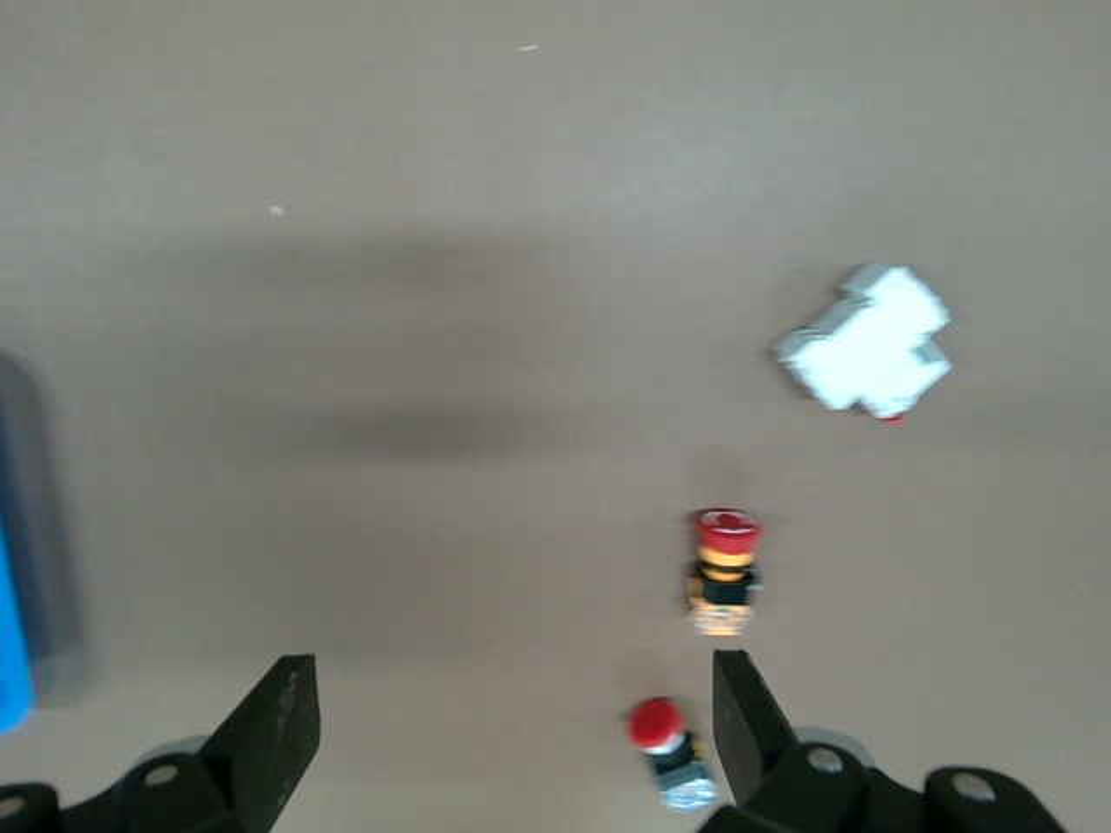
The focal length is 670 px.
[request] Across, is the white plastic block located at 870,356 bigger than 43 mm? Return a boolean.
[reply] true
